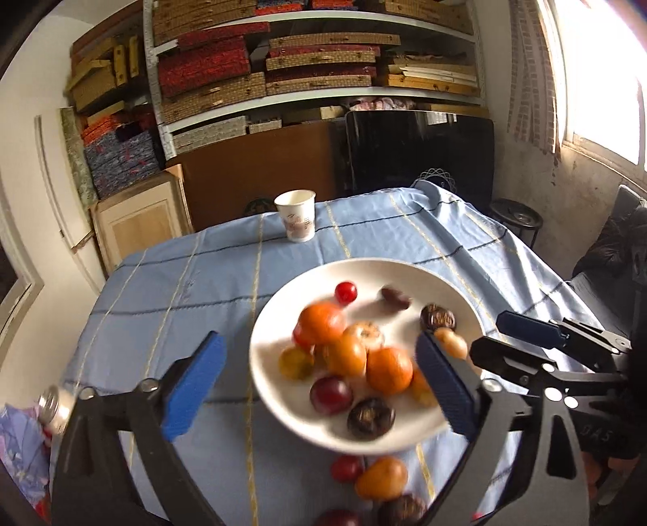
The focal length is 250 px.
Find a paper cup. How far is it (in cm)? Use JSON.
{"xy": [295, 205], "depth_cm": 41.9}
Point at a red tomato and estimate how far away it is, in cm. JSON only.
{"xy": [344, 291], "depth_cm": 30.7}
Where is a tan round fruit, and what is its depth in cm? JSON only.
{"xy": [295, 362], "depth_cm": 22.2}
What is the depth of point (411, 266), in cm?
32.5
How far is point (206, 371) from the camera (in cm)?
8.9
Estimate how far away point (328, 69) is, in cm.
96.8
